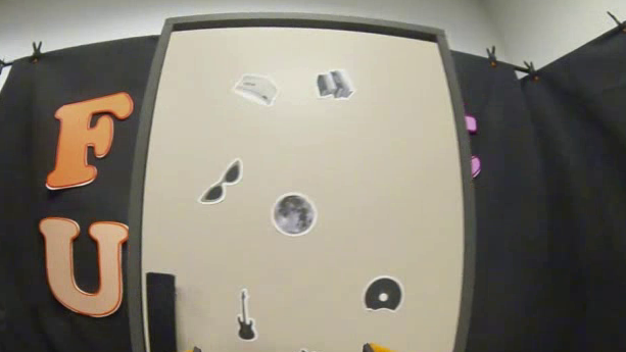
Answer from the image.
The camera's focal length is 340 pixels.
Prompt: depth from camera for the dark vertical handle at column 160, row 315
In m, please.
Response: 0.272 meters

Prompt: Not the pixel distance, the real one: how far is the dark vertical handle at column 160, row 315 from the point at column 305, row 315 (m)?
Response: 0.156 meters

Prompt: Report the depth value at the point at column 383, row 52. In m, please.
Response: 0.425 meters

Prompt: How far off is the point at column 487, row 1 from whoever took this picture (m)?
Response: 1.855 meters

